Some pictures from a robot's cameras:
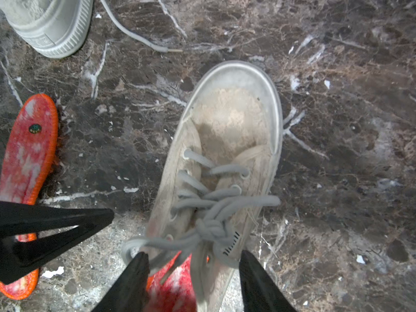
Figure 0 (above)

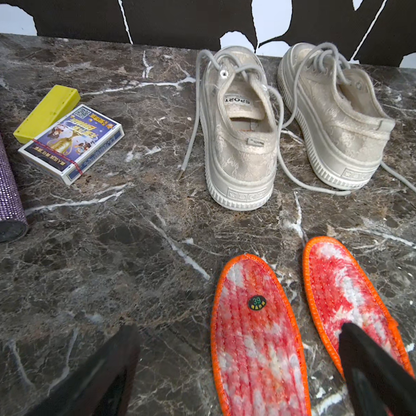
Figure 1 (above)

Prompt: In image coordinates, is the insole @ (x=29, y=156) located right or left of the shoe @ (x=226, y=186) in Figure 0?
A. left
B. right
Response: A

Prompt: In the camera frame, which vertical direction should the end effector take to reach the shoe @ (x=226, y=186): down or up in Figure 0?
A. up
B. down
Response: A

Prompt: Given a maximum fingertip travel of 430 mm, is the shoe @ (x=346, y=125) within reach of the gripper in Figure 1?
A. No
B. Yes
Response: B

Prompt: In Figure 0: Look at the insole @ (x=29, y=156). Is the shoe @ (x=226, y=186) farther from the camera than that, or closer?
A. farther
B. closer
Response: B

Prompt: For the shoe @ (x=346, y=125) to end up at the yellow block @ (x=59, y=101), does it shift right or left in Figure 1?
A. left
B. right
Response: A

